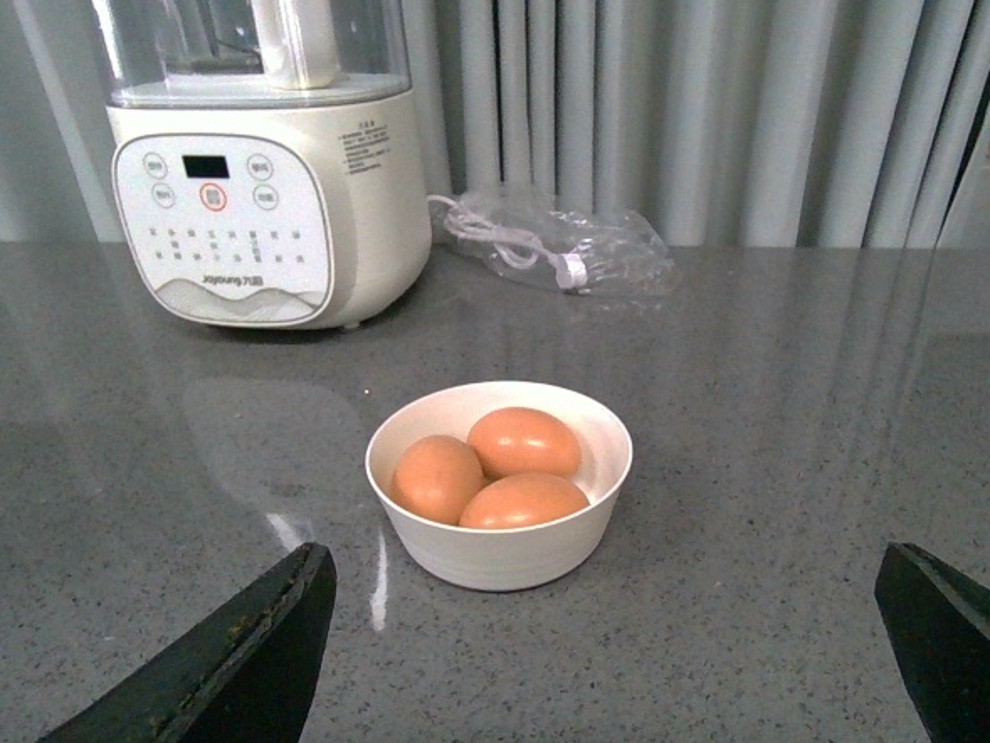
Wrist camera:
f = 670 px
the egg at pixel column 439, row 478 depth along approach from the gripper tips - 6.5 in.
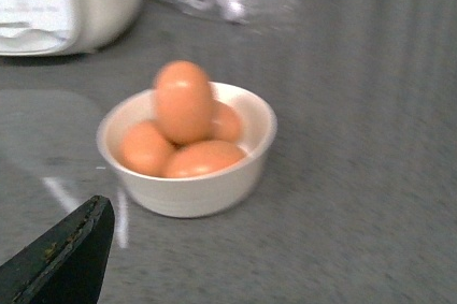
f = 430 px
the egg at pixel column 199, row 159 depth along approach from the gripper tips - 5.8 in.
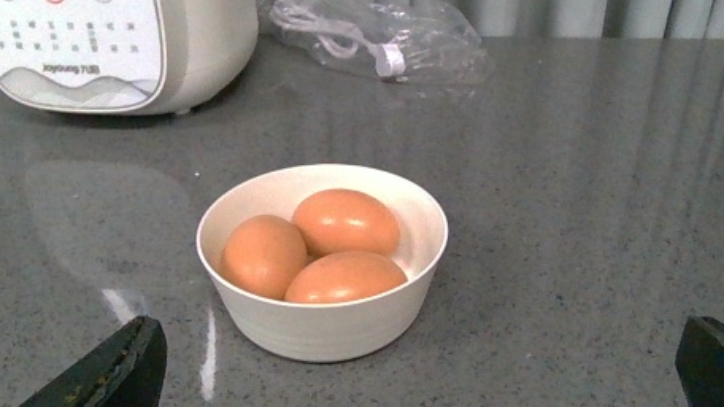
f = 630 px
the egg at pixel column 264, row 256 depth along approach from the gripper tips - 6.5 in.
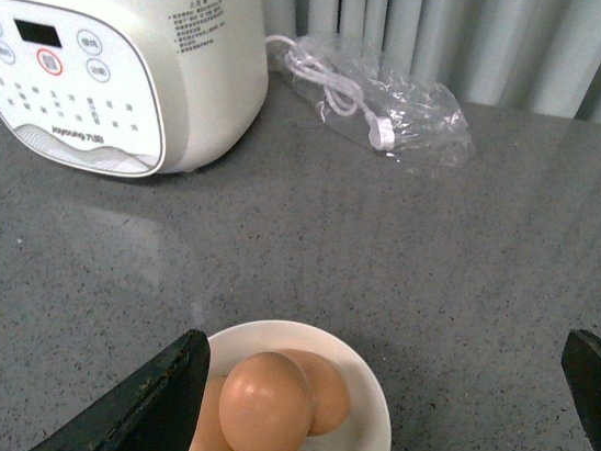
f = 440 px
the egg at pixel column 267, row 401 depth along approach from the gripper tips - 2.0 in.
